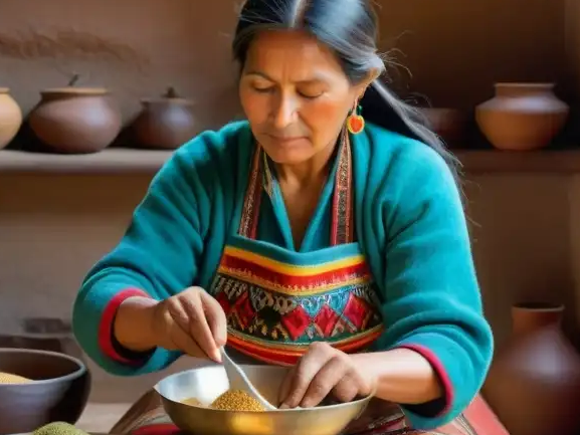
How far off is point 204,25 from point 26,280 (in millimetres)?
1022

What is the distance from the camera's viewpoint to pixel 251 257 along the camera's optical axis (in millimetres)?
2171

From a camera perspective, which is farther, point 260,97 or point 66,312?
point 66,312

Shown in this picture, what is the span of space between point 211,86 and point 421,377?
8.32 feet

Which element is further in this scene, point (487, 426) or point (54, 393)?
point (487, 426)

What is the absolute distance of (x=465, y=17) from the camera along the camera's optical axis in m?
4.29

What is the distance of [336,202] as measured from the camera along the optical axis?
2147 millimetres

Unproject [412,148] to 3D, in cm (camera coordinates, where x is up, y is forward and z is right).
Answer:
(12, 219, 20)

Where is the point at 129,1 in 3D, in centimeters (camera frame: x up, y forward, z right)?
(70, 421, -52)

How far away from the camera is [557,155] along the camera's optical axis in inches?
156

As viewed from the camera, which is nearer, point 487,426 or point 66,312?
point 487,426

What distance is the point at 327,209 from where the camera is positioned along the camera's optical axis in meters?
2.16

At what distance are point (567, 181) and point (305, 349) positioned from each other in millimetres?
2384

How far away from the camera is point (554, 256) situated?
14.2 feet

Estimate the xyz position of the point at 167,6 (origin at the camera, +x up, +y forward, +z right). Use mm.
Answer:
(683, 4224, -397)

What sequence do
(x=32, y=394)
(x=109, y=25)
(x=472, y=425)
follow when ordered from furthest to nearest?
1. (x=109, y=25)
2. (x=472, y=425)
3. (x=32, y=394)

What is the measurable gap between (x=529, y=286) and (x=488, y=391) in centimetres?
57

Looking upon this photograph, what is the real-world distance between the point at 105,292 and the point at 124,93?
229cm

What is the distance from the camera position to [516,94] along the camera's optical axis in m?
3.99

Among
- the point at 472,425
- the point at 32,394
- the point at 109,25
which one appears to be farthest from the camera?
the point at 109,25

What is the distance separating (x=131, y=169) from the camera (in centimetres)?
400

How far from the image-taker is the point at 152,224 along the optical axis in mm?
2191

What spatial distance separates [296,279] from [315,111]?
0.28 meters
